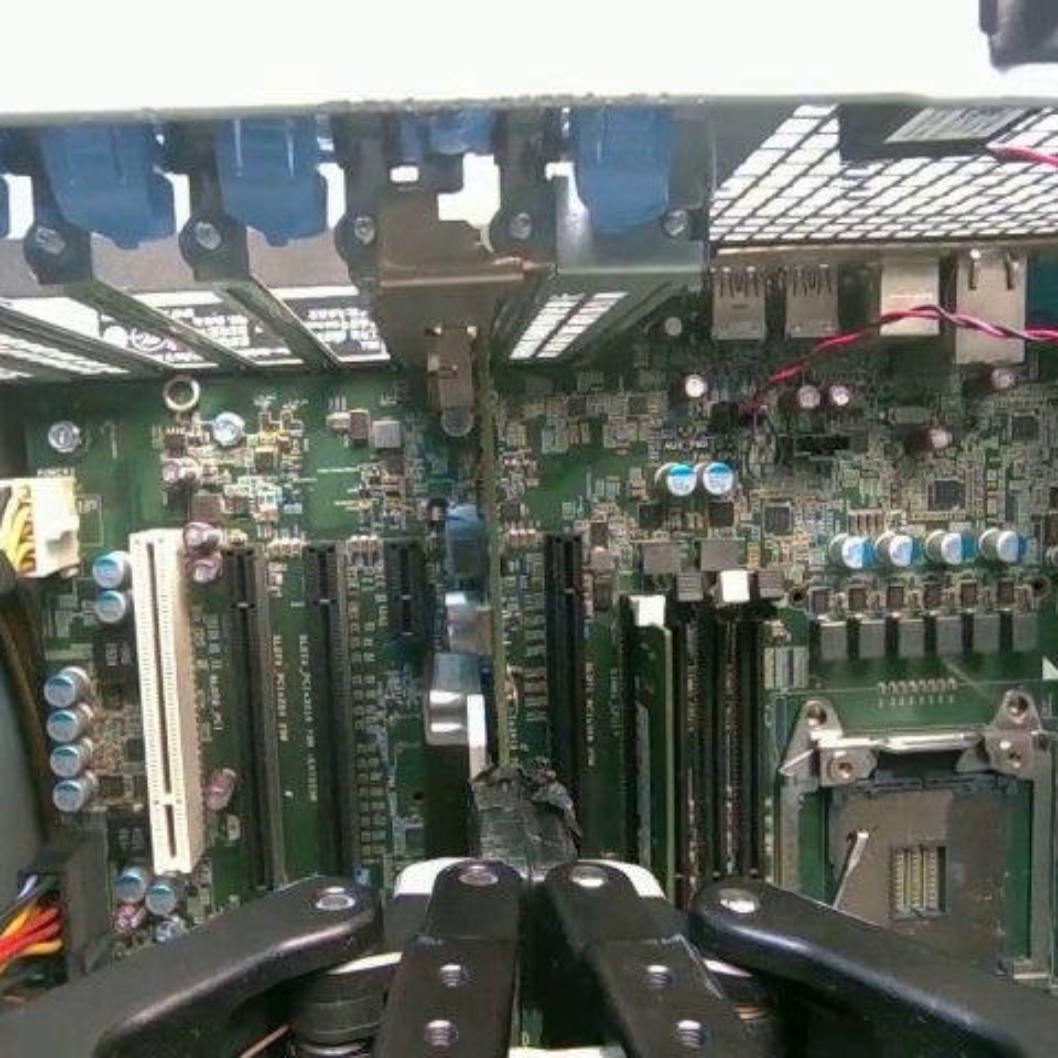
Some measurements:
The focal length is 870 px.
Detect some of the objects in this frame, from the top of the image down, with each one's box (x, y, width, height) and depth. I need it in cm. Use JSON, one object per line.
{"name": "blue plastic clip", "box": [571, 108, 103, 126], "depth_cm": 10.1}
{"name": "blue plastic clip", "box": [216, 117, 112, 130], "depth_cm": 10.1}
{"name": "blue plastic clip", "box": [37, 126, 139, 123], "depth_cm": 9.8}
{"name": "white PCI slot", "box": [130, 529, 75, 344], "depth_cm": 21.3}
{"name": "black memory slot", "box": [544, 533, 45, 276], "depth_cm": 22.3}
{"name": "black memory slot", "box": [302, 542, 57, 333], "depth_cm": 22.6}
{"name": "black memory slot", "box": [223, 544, 66, 344], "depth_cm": 22.7}
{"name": "silver capacitor", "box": [95, 591, 37, 35], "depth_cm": 21.7}
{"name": "black memory slot", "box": [734, 608, 31, 267], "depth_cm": 22.9}
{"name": "silver capacitor", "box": [42, 666, 51, 44], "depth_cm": 22.0}
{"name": "metal bracket", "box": [780, 690, 263, 97], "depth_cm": 22.9}
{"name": "silver capacitor", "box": [46, 703, 47, 42], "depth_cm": 22.1}
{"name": "silver capacitor", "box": [48, 738, 47, 40], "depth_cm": 22.1}
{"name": "silver capacitor", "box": [203, 767, 35, 44], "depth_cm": 22.4}
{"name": "silver capacitor", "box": [53, 771, 44, 42], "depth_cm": 22.1}
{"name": "silver capacitor", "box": [143, 875, 42, 42], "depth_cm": 22.4}

